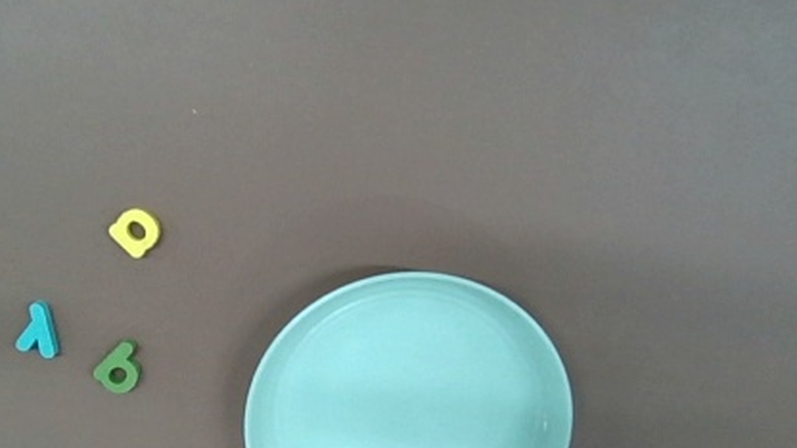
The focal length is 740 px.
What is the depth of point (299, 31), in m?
0.398
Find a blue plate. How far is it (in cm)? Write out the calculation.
Pixel: (410, 408)
Edges: (246, 420), (571, 420)
Size in pixels = 571 - 246 = 325 px
Real size ≈ 19.6 cm
Depth = focal length × real size / size in pixels = 740 × 19.6 / 325 = 44.6 cm
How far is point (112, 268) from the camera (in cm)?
44.0
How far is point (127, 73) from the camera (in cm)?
40.4
